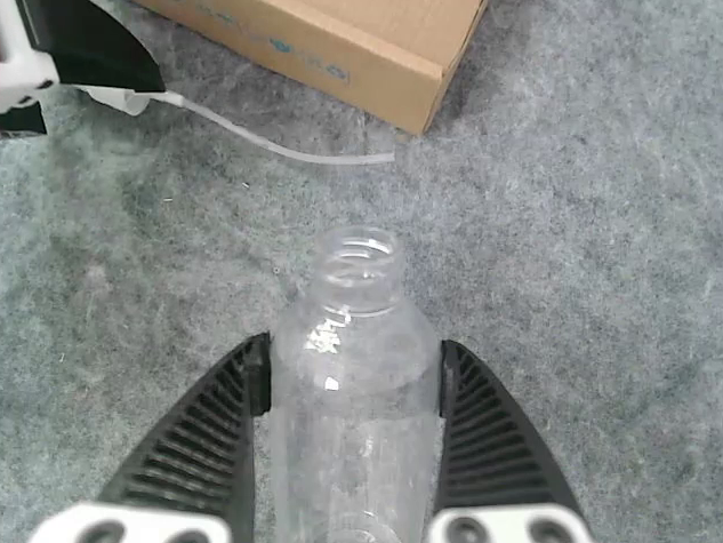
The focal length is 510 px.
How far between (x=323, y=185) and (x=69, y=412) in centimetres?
13.8

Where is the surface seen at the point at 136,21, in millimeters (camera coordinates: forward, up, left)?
(229, 110, 99)

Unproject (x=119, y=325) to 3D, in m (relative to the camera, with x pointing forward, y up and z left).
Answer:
(0.213, -0.022, 0.099)

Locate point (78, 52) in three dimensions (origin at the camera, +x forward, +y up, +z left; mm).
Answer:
(153, 64, 83)

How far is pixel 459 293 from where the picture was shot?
0.722 ft

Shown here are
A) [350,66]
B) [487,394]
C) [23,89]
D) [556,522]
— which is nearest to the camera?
[556,522]

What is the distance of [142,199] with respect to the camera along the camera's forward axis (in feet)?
0.72

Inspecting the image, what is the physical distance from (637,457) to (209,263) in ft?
0.65

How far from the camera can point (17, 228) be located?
8.55 inches

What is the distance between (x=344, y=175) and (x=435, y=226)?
45mm

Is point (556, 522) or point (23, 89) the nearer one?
point (556, 522)

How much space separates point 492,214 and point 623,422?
104 mm

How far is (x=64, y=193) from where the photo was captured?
0.718ft

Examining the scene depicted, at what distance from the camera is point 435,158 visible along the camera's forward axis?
225mm

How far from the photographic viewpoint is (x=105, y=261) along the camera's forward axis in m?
0.22

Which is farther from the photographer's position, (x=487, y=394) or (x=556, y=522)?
(x=487, y=394)

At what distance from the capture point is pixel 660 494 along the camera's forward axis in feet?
0.70

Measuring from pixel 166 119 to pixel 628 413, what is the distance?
23.4 cm

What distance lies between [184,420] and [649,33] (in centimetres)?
25.4

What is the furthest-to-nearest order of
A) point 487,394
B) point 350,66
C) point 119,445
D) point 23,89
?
point 119,445 > point 350,66 > point 23,89 > point 487,394

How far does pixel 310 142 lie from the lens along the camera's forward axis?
0.735 feet

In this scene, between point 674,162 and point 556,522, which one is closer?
point 556,522

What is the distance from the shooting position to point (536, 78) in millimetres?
230
